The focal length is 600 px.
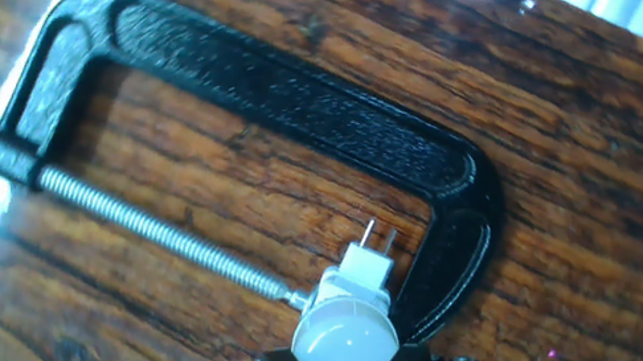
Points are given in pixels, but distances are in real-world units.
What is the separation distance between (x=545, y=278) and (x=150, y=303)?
0.242 metres

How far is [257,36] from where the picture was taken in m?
0.365

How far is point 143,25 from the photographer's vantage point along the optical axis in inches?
14.19

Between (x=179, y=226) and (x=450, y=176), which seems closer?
(x=450, y=176)

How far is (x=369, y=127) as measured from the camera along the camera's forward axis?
13.65 inches

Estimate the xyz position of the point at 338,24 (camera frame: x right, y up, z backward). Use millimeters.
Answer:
(10, 93, -360)

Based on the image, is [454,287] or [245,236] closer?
[454,287]

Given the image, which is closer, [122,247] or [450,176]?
[450,176]

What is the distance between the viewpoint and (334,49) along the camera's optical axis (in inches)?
14.19

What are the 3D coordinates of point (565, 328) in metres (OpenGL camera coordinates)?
(0.146, -0.088, -0.348)

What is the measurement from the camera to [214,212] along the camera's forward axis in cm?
37.2

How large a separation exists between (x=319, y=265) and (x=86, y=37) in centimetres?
19.2

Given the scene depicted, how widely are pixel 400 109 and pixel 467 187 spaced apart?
0.060 meters

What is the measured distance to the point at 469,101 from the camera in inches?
13.85

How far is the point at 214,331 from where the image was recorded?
14.70 inches

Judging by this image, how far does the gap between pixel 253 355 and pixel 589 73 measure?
0.864 feet

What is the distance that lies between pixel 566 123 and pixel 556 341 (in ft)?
0.427

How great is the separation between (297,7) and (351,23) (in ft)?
0.112

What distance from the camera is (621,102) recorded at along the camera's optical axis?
34.2 centimetres

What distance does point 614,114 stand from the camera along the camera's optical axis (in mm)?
343

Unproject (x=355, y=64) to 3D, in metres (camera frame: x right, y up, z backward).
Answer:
(0.020, 0.070, -0.359)
